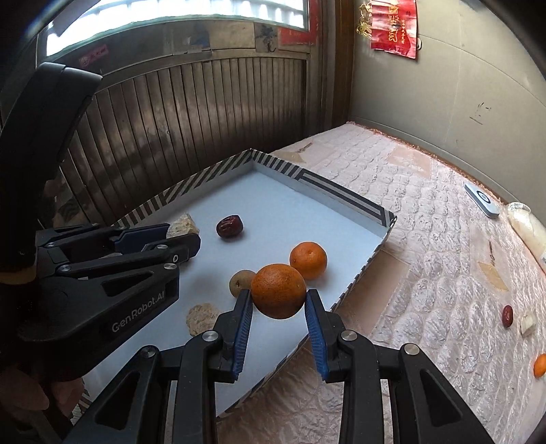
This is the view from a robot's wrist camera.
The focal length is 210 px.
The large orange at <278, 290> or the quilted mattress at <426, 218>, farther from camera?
the quilted mattress
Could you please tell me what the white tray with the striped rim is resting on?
The white tray is on a pale quilted surface.
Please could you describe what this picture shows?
A black robotic gripper holds an orange fruit over a white tray with a striped rim, which contains a few other small items and sits on a pale quilted surface.
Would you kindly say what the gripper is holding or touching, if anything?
A round orange fruit
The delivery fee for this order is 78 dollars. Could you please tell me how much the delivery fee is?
78 dollars
